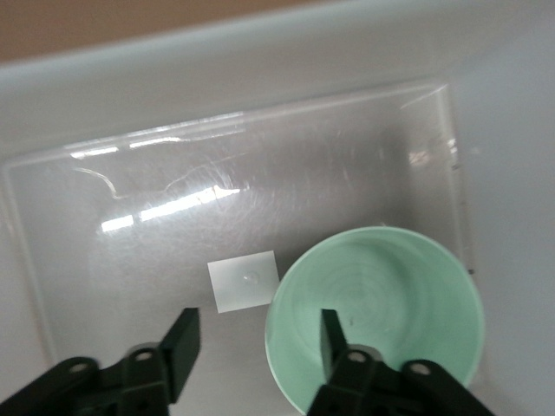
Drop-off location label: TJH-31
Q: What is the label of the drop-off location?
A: TJH-31
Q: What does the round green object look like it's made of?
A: It looks like it is made of smooth plastic.
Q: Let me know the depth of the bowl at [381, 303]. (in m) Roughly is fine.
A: 0.23 meters
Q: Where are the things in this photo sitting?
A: In a clear plastic bin
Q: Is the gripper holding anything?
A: No, nothing appears to be held
